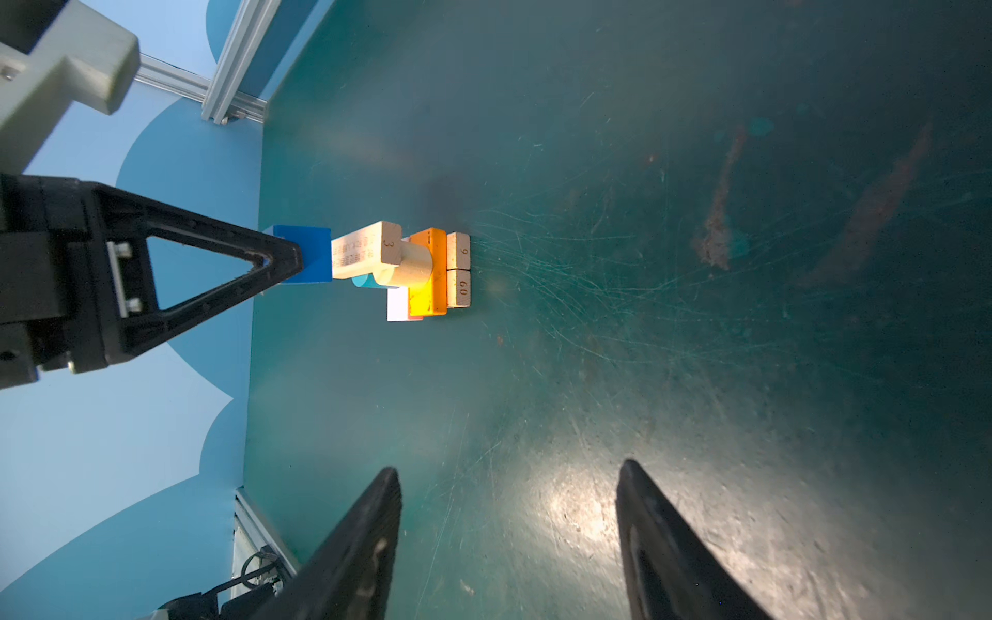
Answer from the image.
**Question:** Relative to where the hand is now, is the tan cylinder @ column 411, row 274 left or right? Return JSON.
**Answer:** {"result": "left"}

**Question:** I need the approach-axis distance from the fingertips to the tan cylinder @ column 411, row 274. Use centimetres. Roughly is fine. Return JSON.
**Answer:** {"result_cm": 15}

